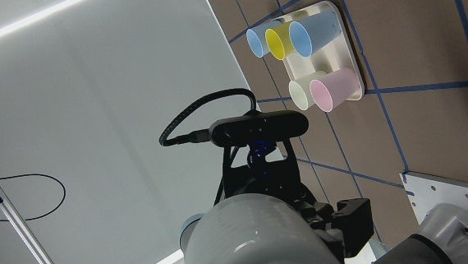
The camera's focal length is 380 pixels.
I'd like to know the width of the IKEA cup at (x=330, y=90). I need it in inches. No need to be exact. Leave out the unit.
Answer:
3
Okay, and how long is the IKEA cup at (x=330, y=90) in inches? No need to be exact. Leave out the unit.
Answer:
4
